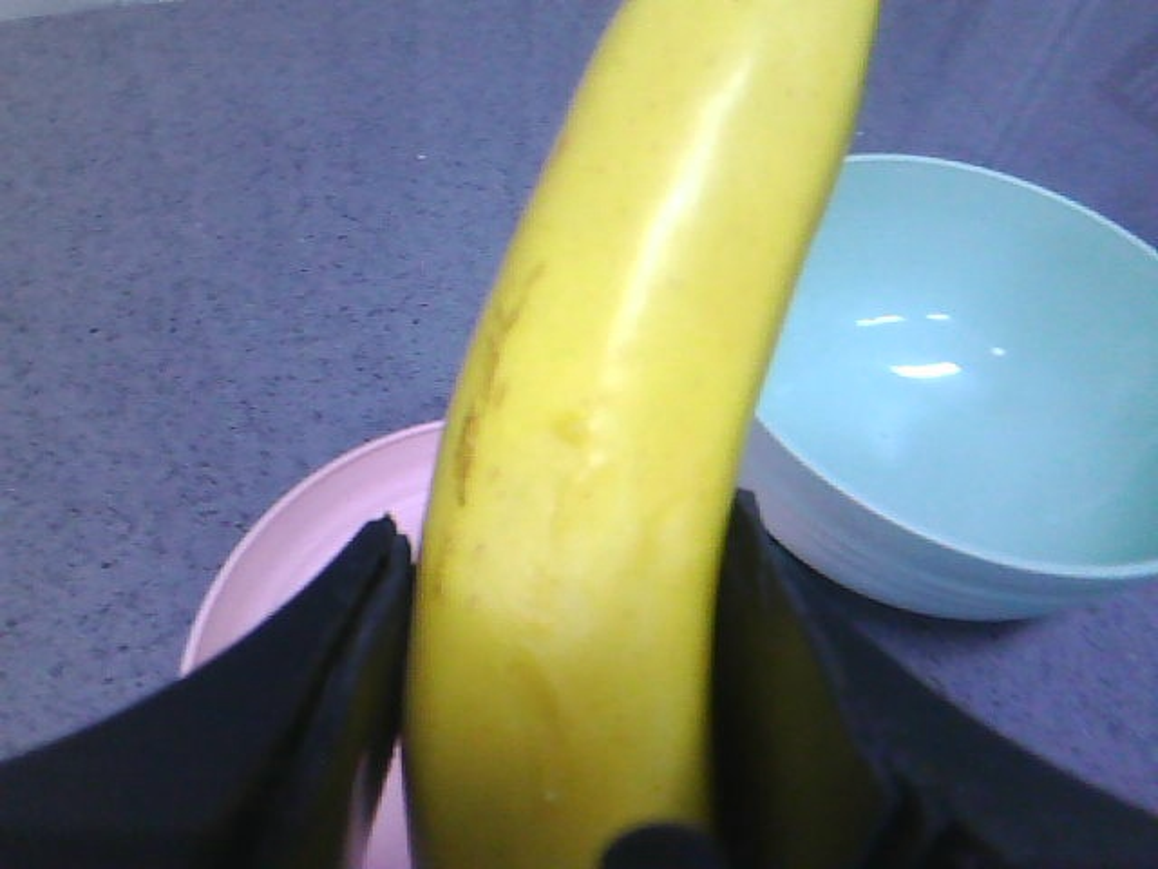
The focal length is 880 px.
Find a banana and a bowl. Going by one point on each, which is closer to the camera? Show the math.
Banana: pixel (556, 714), depth ≈ 9.7 cm
Bowl: pixel (954, 444), depth ≈ 38.5 cm
Depths: 9.7 < 38.5
Closer: banana
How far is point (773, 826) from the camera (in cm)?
9.2
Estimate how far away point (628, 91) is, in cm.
11.4
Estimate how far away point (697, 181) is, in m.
0.108
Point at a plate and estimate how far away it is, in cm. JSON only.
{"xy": [380, 478], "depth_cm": 32.7}
